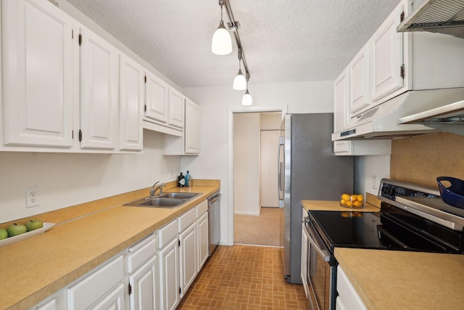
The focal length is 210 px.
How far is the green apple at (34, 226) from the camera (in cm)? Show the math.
Edges: (26, 226), (43, 222)
Physical size ≈ 10.1 cm
Size in pixels = √((43 - 26)² + (226 - 222)²) = 17 px
Distance from the camera = focal length · physical size / size in pixels = 210 · 10.1 / 17 = 124.8 cm
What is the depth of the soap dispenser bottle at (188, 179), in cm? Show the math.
Edges: (187, 170), (187, 186)
Physical size ≈ 25.5 cm
Size in pixels = 186 - 170 = 16 px
Distance from the camera = focal length · physical size / size in pixels = 210 · 25.5 / 16 = 334.7 cm
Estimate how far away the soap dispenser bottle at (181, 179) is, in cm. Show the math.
Edges: (181, 172), (181, 187)
Physical size ≈ 23.0 cm
Size in pixels = 187 - 172 = 15 px
Distance from the camera = focal length · physical size / size in pixels = 210 · 23.0 / 15 = 322.0 cm
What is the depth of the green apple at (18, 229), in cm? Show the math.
Edges: (7, 232), (26, 226)
Physical size ≈ 10.8 cm
Size in pixels = √((26 - 7)² + (232 - 226)²) = 20 px
Distance from the camera = focal length · physical size / size in pixels = 210 · 10.8 / 20 = 113.4 cm
